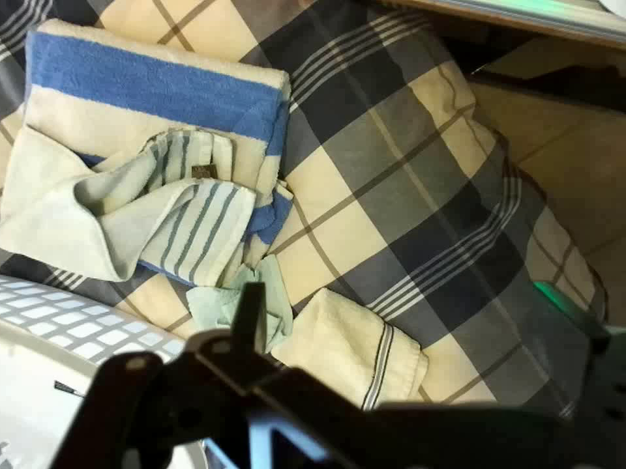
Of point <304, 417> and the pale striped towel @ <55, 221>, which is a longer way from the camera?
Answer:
pale striped towel @ <55, 221>
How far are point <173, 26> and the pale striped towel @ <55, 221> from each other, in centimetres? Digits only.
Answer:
30
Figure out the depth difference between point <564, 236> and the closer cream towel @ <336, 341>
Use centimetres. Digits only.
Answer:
13
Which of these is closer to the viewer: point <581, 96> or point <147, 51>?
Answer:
point <147, 51>
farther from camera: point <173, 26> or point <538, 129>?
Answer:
point <538, 129>
